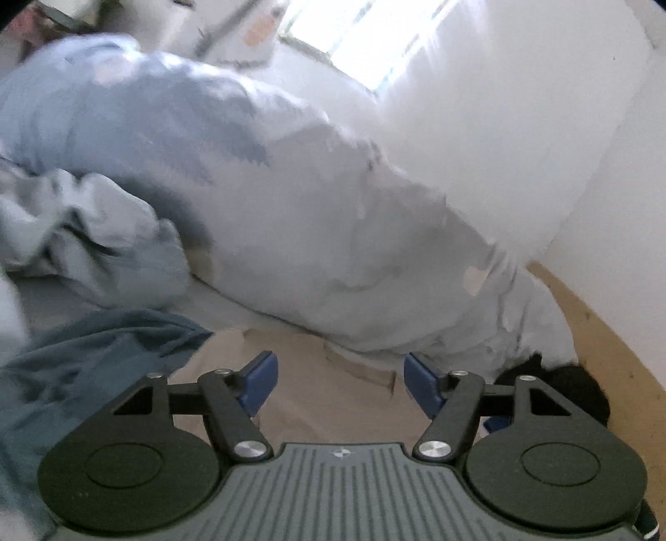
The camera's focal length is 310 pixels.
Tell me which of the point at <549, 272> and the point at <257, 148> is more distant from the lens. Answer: the point at <549, 272>
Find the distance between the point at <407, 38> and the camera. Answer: 95.1 centimeters
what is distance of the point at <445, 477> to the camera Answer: 5.0 centimeters
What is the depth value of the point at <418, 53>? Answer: 92.2 centimeters
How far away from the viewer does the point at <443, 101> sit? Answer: 102.0 centimeters
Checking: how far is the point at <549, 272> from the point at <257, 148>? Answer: 144.2 centimeters
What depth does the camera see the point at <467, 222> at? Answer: 65.6 centimeters
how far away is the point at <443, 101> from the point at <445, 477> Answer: 128.1 centimeters
